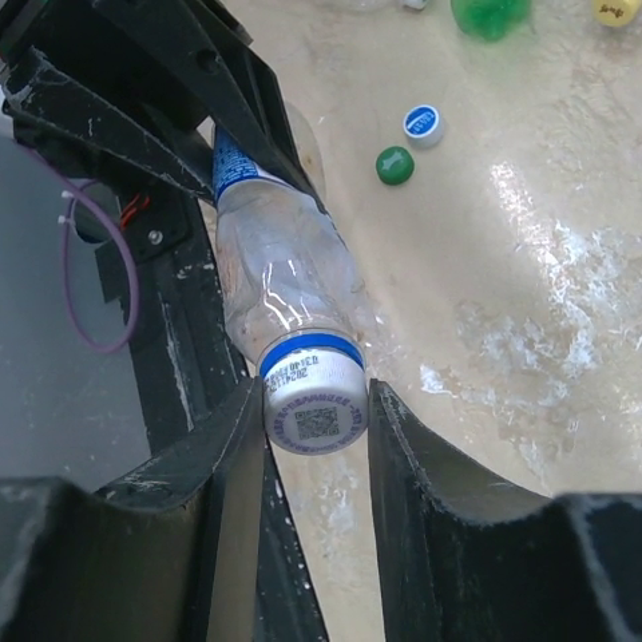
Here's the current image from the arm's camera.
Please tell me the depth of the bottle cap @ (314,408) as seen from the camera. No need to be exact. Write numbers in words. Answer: Five inches.
